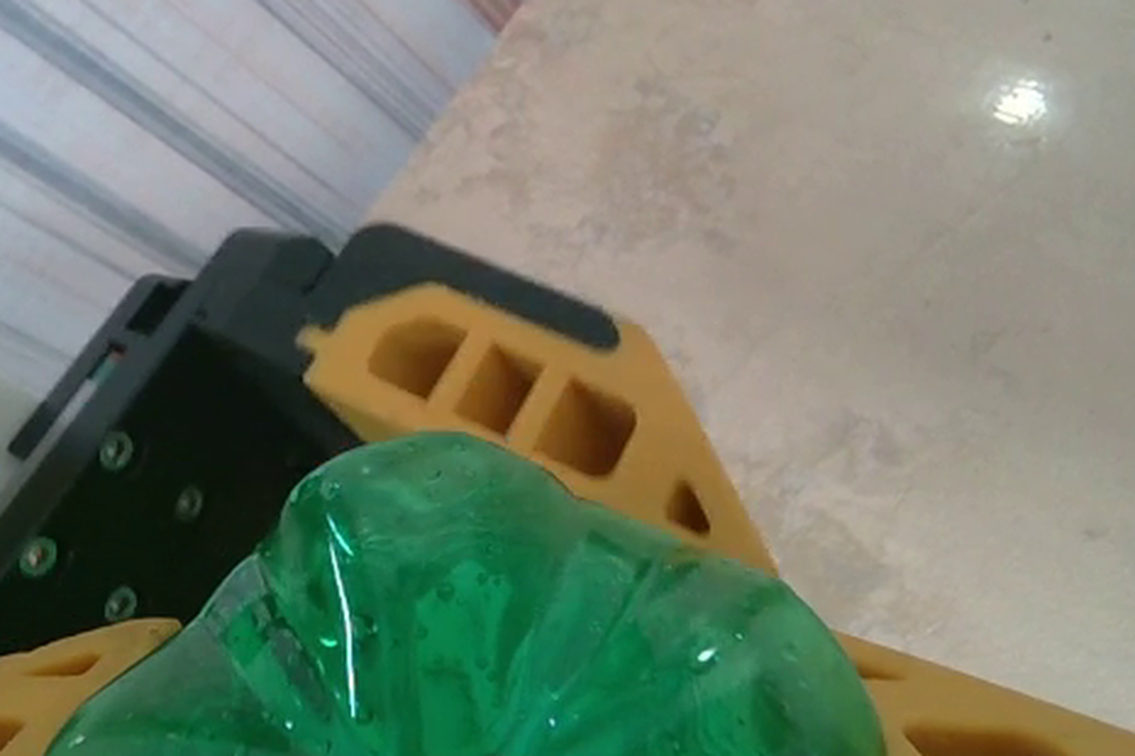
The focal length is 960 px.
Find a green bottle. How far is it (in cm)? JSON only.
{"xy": [469, 691], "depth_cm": 6.3}
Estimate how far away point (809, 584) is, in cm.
36.7
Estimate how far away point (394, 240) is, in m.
0.13
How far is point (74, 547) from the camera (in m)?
0.12
